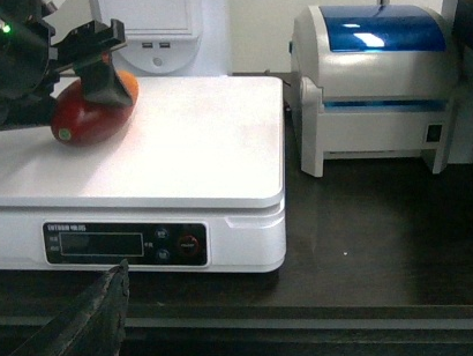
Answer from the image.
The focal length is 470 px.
**From where this photo was taken, how far away is the scale, in cm?**
37.0 centimeters

**Is 30 centimeters more than the distance from the fingertips to the blue-lidded printer? Return a boolean.**
false

**which way to nudge the arm for the scale, left or right**
left

